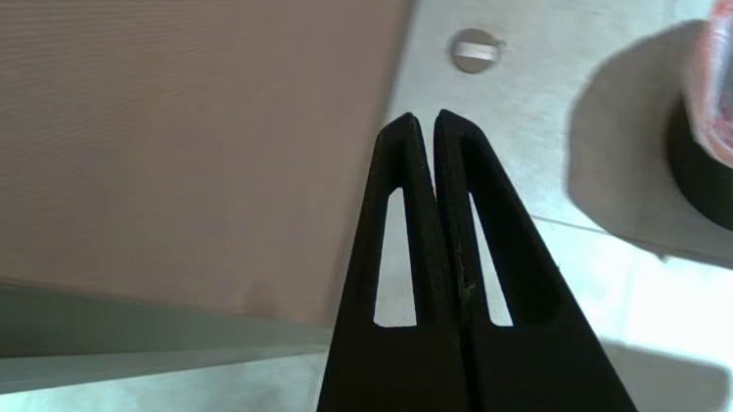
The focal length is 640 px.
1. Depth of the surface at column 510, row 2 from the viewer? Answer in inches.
The camera is 30.7 in from the surface at column 510, row 2.
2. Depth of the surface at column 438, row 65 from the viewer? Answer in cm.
Approximately 76.7 cm.
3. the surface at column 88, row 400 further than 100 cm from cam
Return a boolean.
false
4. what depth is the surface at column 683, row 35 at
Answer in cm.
Depth: 74.9 cm.
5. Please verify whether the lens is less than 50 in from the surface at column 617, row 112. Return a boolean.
true
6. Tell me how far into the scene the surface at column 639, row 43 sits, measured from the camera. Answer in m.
It's about 0.752 m away.
